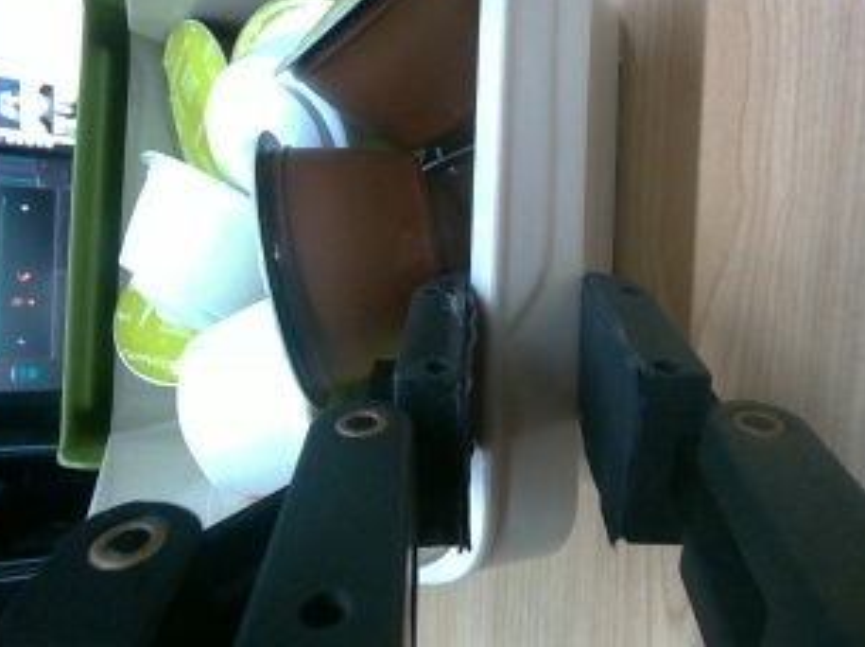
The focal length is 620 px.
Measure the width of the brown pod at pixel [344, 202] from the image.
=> about 2.5 centimetres
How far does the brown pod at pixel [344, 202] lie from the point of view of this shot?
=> about 9.0 centimetres
